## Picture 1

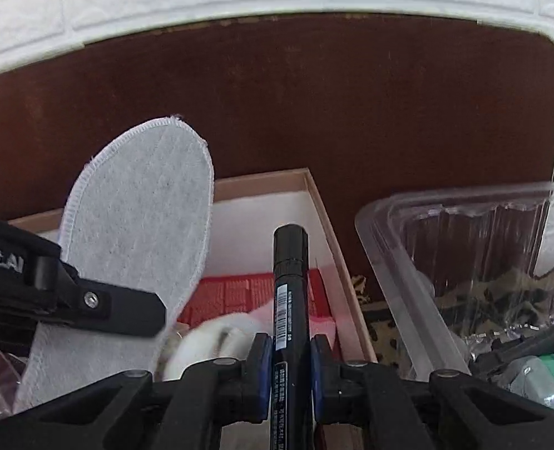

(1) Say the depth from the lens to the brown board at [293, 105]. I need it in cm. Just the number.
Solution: 26.9
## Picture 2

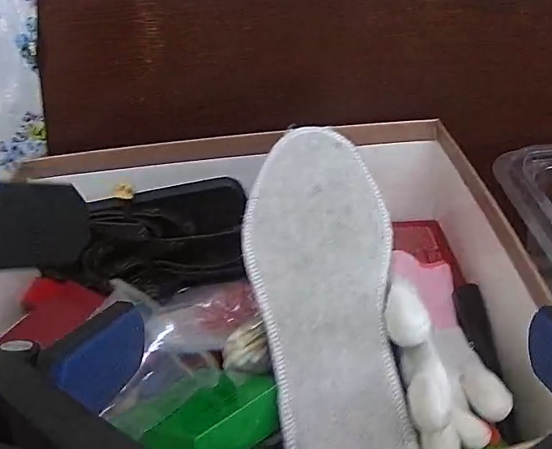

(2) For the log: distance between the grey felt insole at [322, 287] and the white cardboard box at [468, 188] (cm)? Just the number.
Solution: 12.6
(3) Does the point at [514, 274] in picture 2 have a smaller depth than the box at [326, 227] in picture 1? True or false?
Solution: False
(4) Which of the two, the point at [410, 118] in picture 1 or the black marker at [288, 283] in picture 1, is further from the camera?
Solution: point at [410, 118] in picture 1
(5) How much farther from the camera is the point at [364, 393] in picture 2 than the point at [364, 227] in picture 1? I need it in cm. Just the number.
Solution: 3.9
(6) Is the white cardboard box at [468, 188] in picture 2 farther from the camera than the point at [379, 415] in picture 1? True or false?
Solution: True
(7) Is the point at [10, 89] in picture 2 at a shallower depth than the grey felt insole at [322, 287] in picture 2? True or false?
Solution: False
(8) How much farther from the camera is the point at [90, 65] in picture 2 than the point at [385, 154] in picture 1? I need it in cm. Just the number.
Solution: 10.0
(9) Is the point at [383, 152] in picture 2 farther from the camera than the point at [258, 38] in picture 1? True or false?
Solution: True
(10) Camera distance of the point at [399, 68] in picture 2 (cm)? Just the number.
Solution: 39.2
